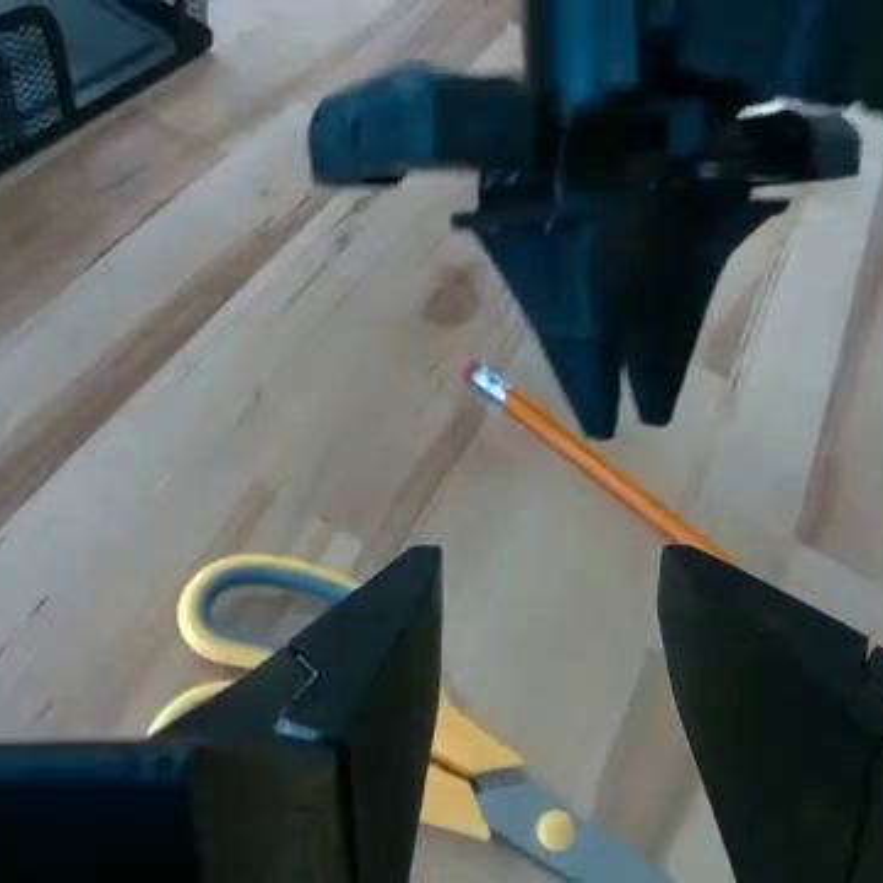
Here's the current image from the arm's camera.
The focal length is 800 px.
How far must the jaws travel forward to reach the level of the pencil? Use a full sentence. -> Along the gripper's pointing direction, the pencil lies ahead of the fingertips by 20 cm.
Is the yellow-handled scissors less than 6 cm away from the gripper tips or not? Reply YES or NO. -> NO
what's the in-plane offset to the organizer located at (6, 94) from the tool tip's line
Use a full sentence. -> In its own frame, the gripper should go toward the organizer located at (6, 94) by 18 cm to the left and 8 cm up.
